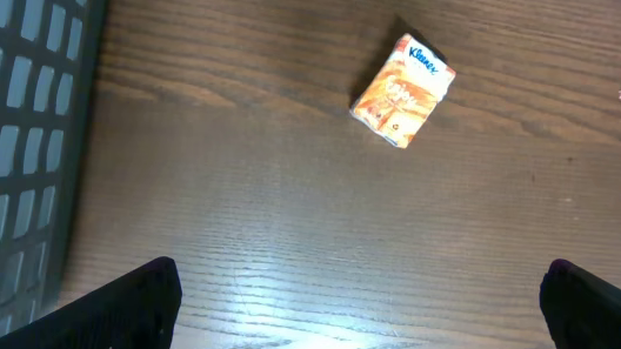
Q1. Is the breadth of the orange packet at (404, 94) smaller than 0.9 inches?
A. No
B. Yes
A1. A. No

Q2. What is the length of the orange packet at (404, 94) at its widest or tallest, whichever is longer?
A. 2.9 inches
B. 6.2 inches
A2. A. 2.9 inches

